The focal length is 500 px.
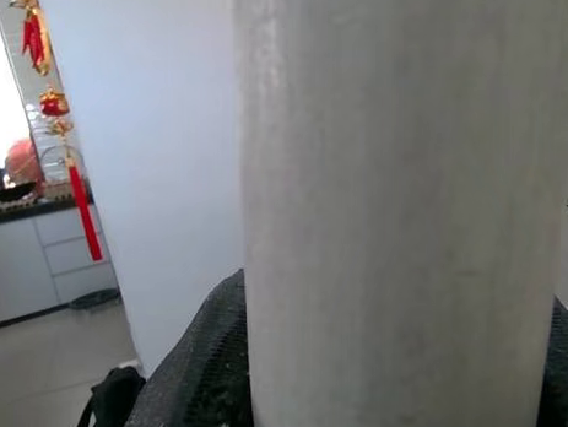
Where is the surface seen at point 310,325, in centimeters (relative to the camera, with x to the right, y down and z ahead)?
(0.3, 1.2, 5.4)

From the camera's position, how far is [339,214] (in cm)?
5.5

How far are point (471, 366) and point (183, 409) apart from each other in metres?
0.033

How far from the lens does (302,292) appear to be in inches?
2.13

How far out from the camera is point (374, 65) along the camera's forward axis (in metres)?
0.053

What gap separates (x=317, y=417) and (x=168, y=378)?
0.021 metres

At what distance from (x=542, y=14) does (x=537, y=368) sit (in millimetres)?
41

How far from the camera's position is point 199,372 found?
0.062m

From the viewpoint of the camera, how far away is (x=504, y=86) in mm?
53

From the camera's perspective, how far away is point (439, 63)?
0.052m

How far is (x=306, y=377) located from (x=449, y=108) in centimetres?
3.3

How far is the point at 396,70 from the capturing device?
53 millimetres

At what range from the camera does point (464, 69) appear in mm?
52

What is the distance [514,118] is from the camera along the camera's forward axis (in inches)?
2.14

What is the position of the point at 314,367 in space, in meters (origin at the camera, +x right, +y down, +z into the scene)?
(0.003, 0.017, 0.053)

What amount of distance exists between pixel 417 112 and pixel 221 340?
0.039 metres

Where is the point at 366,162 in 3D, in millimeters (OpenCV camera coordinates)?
(9, -6, 55)
